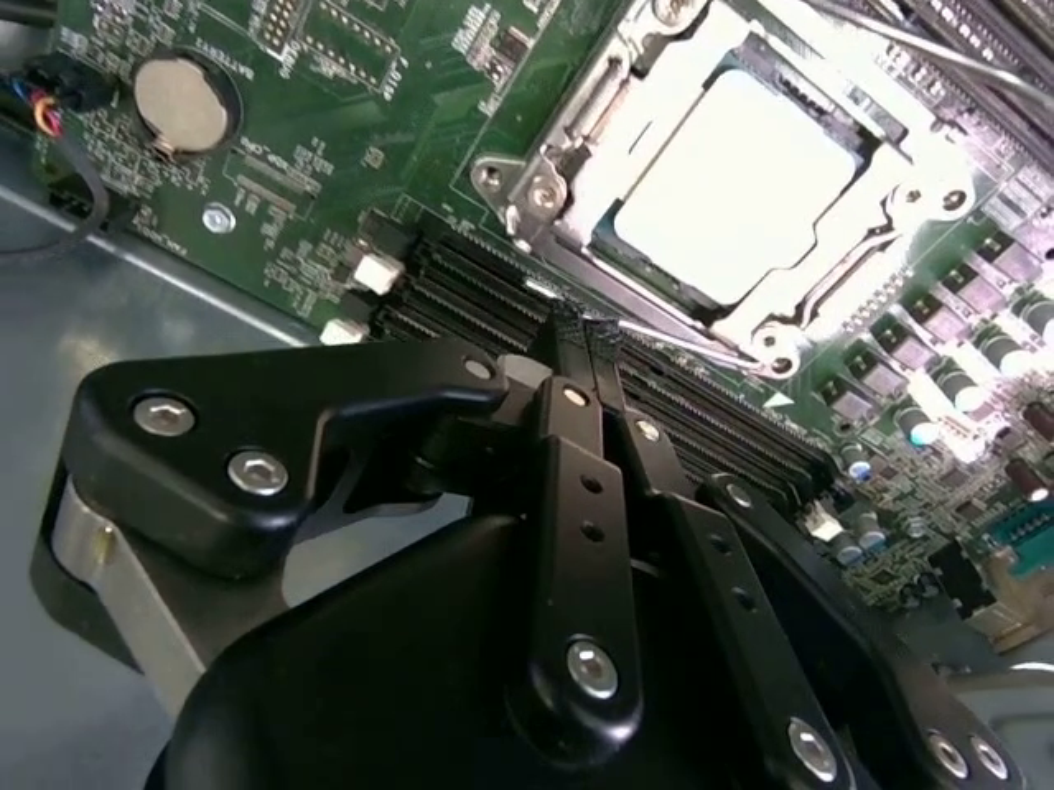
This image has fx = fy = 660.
What's the minimum gripper opening that fits around the coin battery at (178,99) (cm)? Use a full sentence. -> From the image, the width of the coin battery at (178,99) is estimated at 2.3 centimeters.
The thin metal locking lever at (700,341) and the silvery cpu cover at (725,190): which one is nearer to the camera? Use a full sentence. -> In the depth comparison of the thin metal locking lever at (700,341) and the silvery cpu cover at (725,190), the closer one is the silvery cpu cover.
The coin battery at (178,99) and the silvery cpu cover at (725,190): distance (cm)? Use a full sentence. -> The silvery cpu cover at (725,190) lies at a distance from the coin battery at (178,99) of about 12.2 centimeters.
What distance is the coin battery at (178,99) from the camera at (cm)? Use a full sentence. -> The coin battery at (178,99) appears at a camera distance of 14.1 centimeters.
